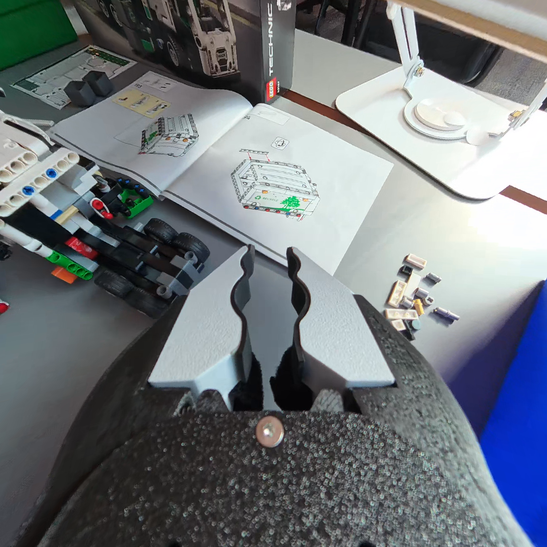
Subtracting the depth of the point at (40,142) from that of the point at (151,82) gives 20 centimetres.
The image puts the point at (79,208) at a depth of 17 centimetres.
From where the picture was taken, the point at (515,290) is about 19 centimetres away.
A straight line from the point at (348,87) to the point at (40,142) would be 36 centimetres long.
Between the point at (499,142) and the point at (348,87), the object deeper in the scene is the point at (348,87).
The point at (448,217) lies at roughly 23 centimetres from the camera.
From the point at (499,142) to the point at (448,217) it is 13 centimetres.
